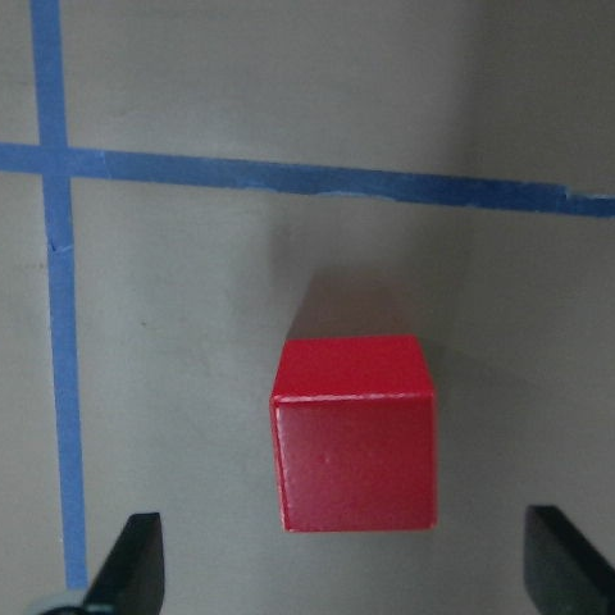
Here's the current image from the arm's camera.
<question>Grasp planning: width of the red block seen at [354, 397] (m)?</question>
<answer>0.048 metres</answer>
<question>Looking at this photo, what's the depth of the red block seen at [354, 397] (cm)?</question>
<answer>17.4 centimetres</answer>
